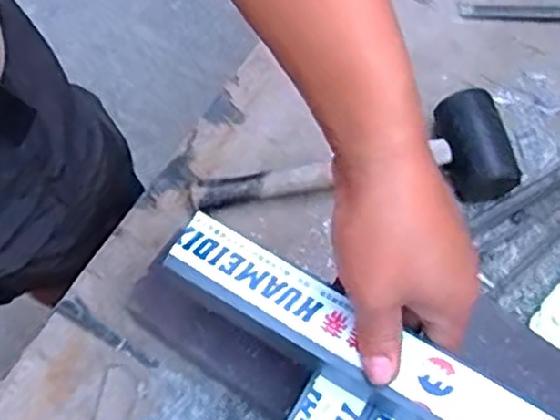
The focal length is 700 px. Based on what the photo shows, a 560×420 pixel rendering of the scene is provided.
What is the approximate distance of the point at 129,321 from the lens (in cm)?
62.2

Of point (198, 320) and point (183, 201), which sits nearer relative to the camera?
point (198, 320)

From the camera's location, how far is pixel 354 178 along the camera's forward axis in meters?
0.372

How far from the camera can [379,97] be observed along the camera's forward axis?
1.141 feet

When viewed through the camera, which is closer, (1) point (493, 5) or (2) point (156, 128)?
(1) point (493, 5)

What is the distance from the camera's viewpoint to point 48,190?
0.669 metres

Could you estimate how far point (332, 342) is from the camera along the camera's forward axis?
1.396 ft

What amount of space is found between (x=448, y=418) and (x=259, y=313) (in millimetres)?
127

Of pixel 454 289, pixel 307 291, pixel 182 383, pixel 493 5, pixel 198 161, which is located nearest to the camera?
pixel 454 289

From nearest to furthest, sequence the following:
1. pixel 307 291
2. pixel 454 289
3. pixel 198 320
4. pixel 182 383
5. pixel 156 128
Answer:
1. pixel 454 289
2. pixel 307 291
3. pixel 198 320
4. pixel 182 383
5. pixel 156 128

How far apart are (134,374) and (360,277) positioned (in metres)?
0.301

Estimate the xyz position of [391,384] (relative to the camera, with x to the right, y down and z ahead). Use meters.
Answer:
(0.066, 0.103, 0.415)

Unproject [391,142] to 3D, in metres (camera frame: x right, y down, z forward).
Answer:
(0.056, -0.034, 0.355)

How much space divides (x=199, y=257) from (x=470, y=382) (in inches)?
7.15

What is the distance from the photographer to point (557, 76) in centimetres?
74.5

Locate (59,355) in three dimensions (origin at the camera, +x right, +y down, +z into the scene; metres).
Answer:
(-0.193, 0.127, 0.603)

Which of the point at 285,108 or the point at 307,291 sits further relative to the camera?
the point at 285,108

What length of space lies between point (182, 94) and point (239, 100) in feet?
2.823

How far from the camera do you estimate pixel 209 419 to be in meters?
0.602

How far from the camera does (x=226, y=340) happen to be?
0.538 m

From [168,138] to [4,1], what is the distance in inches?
36.27

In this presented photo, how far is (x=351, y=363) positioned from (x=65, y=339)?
0.984 ft

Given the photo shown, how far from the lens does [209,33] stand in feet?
5.353
